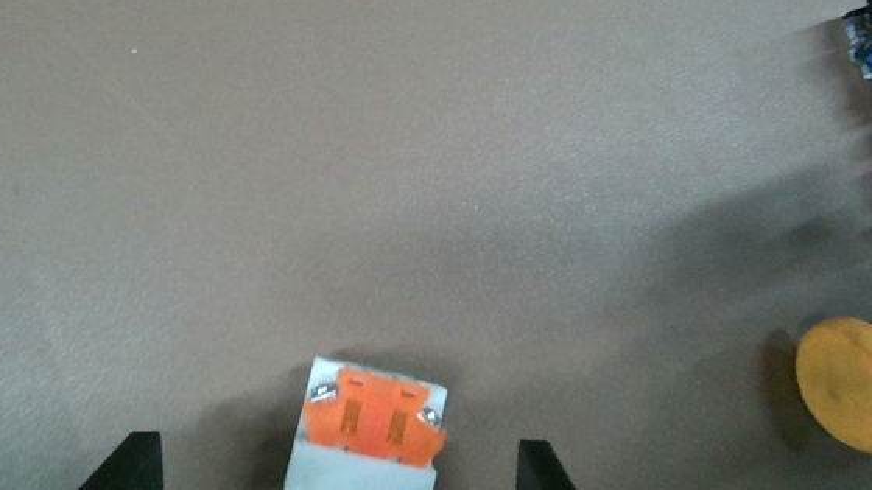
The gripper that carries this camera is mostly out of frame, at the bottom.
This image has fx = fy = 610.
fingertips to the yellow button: 142 millimeters to the right; 32 millimeters up; 12 millimeters forward.
